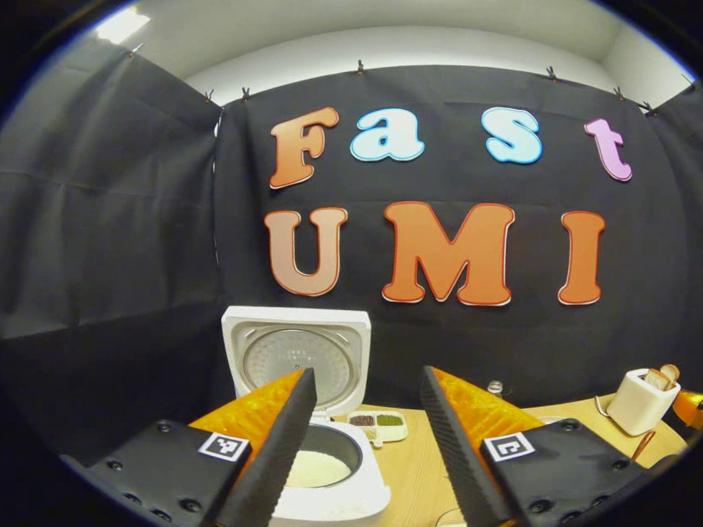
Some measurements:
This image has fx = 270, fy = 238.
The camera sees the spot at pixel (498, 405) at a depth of 3.6 inches.
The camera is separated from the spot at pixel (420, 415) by 26.6 inches.
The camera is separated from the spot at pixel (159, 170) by 29.0 inches.
